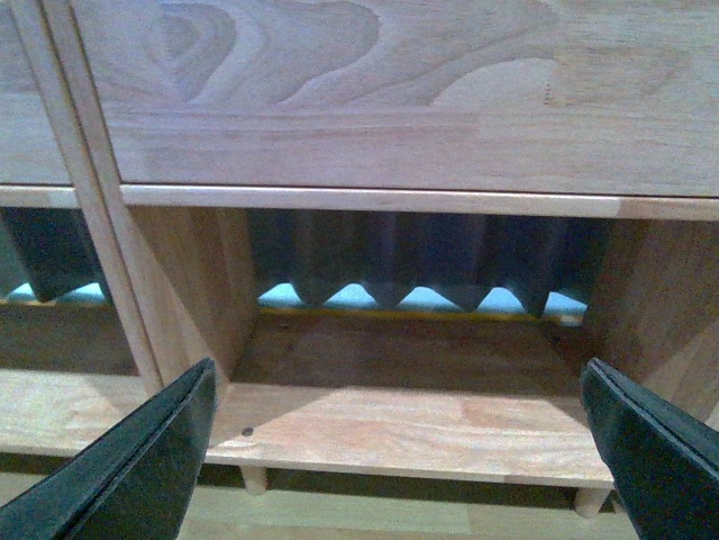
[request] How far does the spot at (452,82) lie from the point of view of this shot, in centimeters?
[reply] approx. 29.5 centimeters
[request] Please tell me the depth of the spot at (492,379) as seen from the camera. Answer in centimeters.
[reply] approx. 66.6 centimeters
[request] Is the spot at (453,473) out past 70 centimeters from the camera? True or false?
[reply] false
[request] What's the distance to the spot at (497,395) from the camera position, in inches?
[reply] approx. 25.1 inches
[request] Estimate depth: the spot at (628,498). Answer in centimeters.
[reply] approx. 8.6 centimeters
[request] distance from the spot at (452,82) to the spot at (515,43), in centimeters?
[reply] approx. 4.4 centimeters
